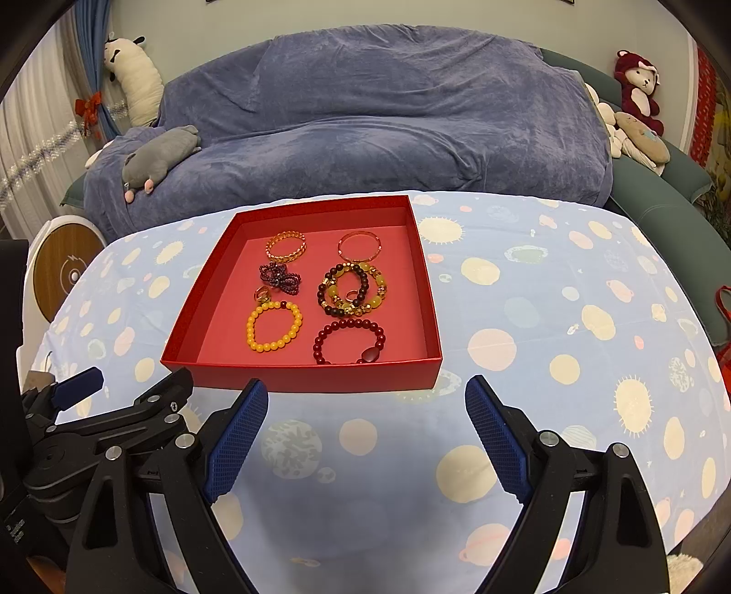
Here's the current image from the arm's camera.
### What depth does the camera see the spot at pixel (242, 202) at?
0.84 m

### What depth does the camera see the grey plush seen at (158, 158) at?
0.80 m

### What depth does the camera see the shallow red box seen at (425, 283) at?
0.25 m

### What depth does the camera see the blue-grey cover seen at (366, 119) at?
0.92 m

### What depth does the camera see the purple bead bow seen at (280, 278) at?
0.31 m

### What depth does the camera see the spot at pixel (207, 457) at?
0.06 m

